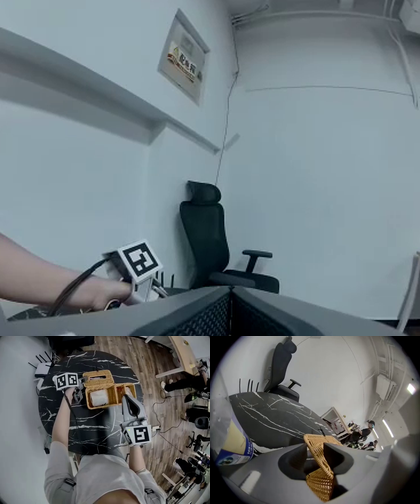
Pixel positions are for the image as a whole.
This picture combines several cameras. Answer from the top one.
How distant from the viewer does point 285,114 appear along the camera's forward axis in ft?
4.655

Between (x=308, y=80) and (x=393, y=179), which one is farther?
(x=308, y=80)

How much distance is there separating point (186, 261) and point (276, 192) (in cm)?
89.3

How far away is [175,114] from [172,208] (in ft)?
1.860

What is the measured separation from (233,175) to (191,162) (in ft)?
1.473

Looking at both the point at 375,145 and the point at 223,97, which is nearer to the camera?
the point at 375,145

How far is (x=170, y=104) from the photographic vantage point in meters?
0.974

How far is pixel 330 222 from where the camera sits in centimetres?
106.9

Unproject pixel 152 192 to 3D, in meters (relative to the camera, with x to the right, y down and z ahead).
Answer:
(-0.333, 0.135, 0.983)

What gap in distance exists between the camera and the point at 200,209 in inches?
45.96

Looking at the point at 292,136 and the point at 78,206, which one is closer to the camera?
the point at 78,206

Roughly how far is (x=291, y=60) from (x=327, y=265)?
188.4 cm

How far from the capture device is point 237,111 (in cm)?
163.7

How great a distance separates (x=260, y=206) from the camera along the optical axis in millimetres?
1357

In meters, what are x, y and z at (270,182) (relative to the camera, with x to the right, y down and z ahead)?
(0.498, 0.109, 1.360)

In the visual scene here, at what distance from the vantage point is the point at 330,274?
3.162 feet

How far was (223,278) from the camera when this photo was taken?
738 mm
